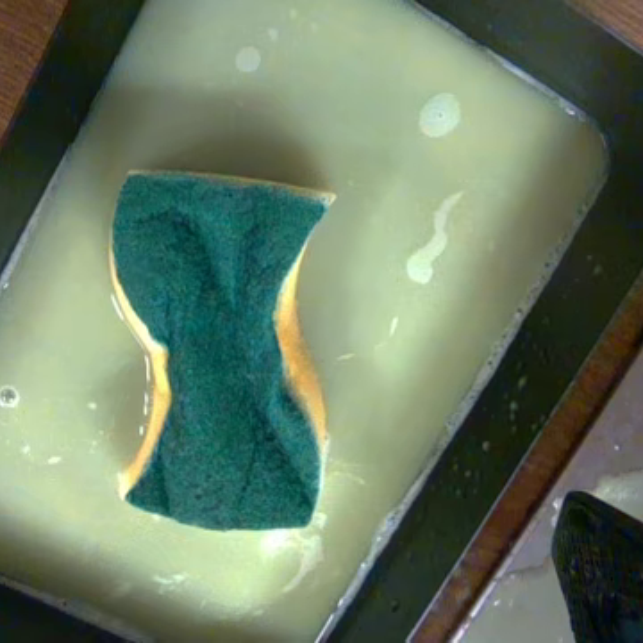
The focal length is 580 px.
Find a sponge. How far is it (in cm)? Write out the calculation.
Location: (222, 349)
Opposite edges: (210, 529), (223, 176)
Size in the image = √((223 - 210)² + (529 - 176)²) = 353 px
Actual size ≈ 11.5 cm
Distance from the camera = focal length × actual size / size in the image = 580 × 11.5 / 353 = 18.9 cm
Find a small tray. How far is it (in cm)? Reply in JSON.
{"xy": [638, 133], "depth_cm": 19.7}
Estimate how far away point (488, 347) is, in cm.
22.3
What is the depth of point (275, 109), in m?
0.20
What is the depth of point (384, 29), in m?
0.20
